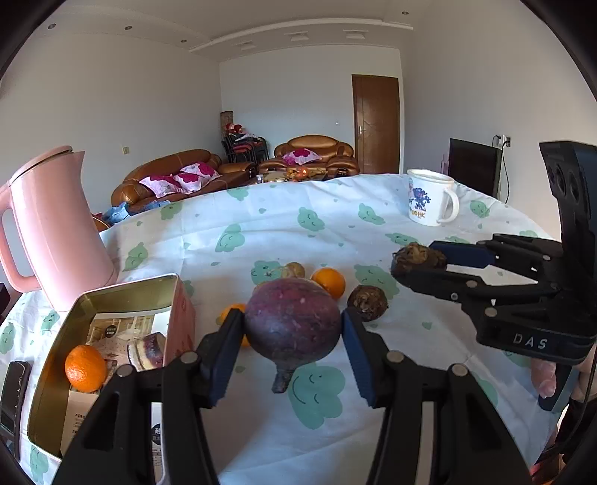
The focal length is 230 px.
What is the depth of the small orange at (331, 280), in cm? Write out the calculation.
True size ≈ 3.4 cm
Opposite edges: (318, 269), (344, 291)
Size in pixels = √((344 − 318)² + (291 − 269)²) = 34 px
Distance = focal length × true size / size in pixels = 230 × 3.4 / 34 = 23.0 cm
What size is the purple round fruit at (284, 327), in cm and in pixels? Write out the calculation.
True size ≈ 4.4 cm
Opposite edges: (257, 351), (326, 291)
Size in pixels = √((326 − 257)² + (351 − 291)²) = 91 px
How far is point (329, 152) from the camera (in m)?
3.428
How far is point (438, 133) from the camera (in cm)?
222.4
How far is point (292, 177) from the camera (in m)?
2.035
